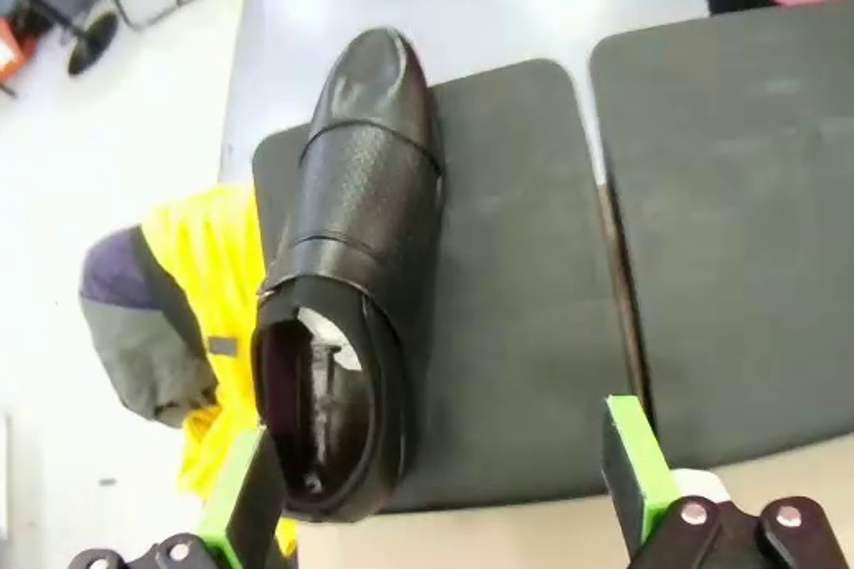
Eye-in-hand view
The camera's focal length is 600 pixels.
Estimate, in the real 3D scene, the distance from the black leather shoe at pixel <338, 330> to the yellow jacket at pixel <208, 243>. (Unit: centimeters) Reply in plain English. The distance of the black leather shoe at pixel <338, 330> from the yellow jacket at pixel <208, 243> is about 48.6cm.
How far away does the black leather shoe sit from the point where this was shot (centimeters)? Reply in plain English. The black leather shoe lies at roughly 31.6cm from the camera.
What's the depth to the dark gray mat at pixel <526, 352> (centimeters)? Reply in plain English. The depth of the dark gray mat at pixel <526, 352> is 32.8cm.
